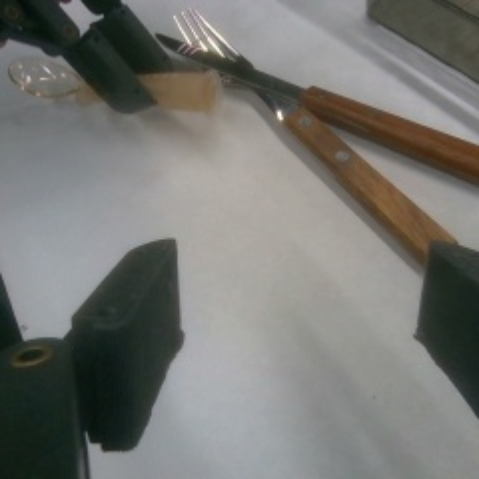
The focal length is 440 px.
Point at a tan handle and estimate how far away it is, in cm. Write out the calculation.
Location: (474, 164)
Opposite edges: (397, 151), (408, 119)
Apparent span = √((408 - 397)² + (151 - 119)²) = 34 px
Physical span ≈ 1.5 cm
Distance = focal length · physical span / apparent span = 440 · 1.5 / 34 = 19.4 cm
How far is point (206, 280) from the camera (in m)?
0.183
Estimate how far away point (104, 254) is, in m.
0.197
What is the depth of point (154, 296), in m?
0.082
